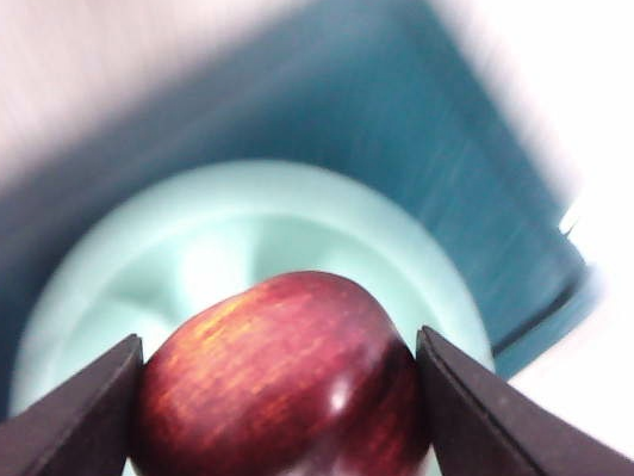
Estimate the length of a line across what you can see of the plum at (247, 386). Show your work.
Real size ≈ 5.5 cm
Endpoints: (142, 386), (420, 386)
Apparent size = 420 − 142 = 278 px
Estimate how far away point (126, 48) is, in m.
0.201
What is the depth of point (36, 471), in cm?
7.6
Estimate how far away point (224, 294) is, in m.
0.195
